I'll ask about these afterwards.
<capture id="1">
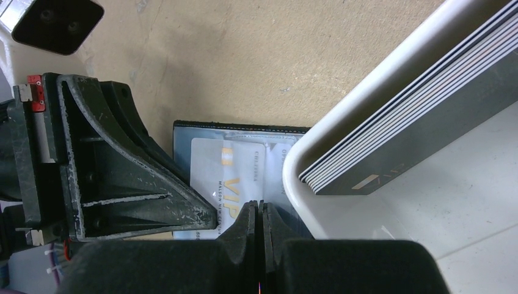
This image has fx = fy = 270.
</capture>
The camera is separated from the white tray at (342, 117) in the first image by 0.087 meters.
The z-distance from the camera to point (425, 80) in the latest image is 0.074 meters.
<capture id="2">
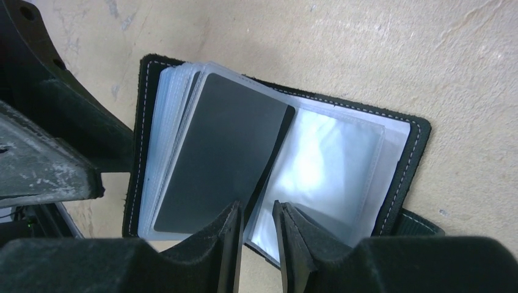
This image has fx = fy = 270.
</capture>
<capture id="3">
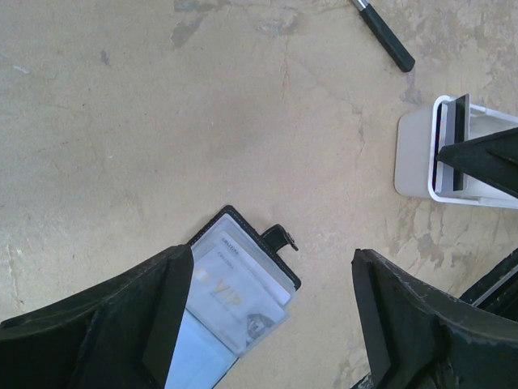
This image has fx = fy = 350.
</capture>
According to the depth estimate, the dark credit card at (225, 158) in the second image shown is 0.139 meters from the camera.
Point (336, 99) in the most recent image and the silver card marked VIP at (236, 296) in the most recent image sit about 0.207 meters from each other.
